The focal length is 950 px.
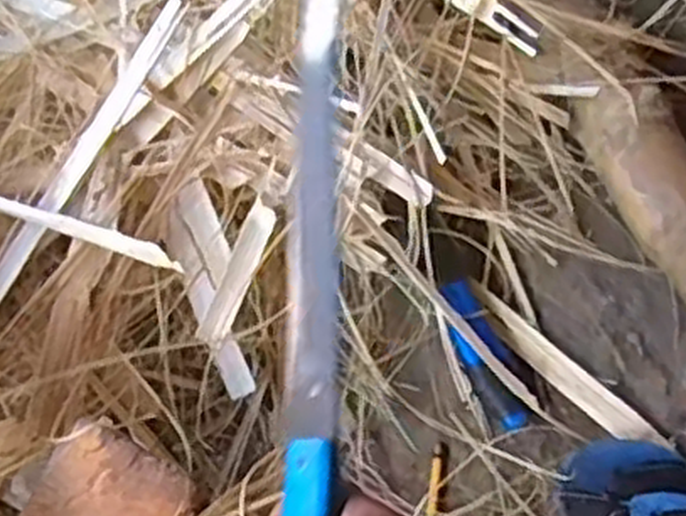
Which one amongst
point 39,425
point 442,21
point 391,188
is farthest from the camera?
point 442,21

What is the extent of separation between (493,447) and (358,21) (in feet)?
1.22

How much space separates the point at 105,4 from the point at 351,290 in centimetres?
32.7

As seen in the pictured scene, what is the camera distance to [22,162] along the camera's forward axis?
77.1 centimetres

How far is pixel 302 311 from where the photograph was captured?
483mm

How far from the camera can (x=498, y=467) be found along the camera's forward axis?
0.70 m

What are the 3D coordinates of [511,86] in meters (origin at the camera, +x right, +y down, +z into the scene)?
(0.147, -0.148, 0.829)

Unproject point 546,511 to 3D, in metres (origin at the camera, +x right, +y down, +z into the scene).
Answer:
(0.151, 0.188, 0.686)

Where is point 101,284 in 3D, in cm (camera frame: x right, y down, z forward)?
(-18.2, 2.0, 72.2)

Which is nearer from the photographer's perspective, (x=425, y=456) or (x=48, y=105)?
(x=425, y=456)

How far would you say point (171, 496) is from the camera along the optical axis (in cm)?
57.5

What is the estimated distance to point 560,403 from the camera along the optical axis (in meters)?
0.73

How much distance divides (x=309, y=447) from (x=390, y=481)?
10.48 inches

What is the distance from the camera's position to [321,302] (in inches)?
19.06

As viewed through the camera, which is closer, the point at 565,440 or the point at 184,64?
the point at 565,440

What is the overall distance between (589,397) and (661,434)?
0.06m

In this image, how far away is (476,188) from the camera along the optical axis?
0.81 m

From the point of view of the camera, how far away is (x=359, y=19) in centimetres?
81.3

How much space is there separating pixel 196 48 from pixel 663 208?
0.40 meters

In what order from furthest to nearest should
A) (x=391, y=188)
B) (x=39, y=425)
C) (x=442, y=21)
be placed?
(x=442, y=21) > (x=391, y=188) > (x=39, y=425)

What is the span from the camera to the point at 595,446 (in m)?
0.71

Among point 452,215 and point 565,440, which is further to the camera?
point 452,215

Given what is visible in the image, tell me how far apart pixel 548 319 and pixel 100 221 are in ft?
1.19
